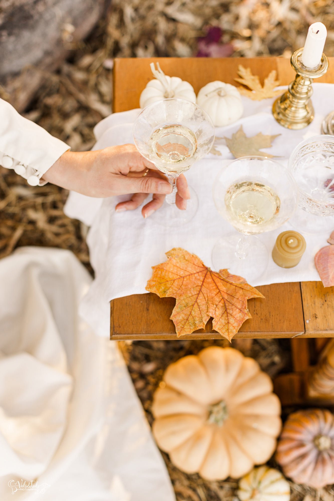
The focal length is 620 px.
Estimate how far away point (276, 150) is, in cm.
81.3
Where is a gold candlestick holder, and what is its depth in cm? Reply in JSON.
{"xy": [298, 94], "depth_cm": 78.6}
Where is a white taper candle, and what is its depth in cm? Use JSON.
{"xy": [314, 45], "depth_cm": 72.3}
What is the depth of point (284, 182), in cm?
74.3
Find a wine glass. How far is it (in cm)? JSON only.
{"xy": [173, 147], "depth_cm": 76.7}
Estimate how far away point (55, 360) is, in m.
0.985
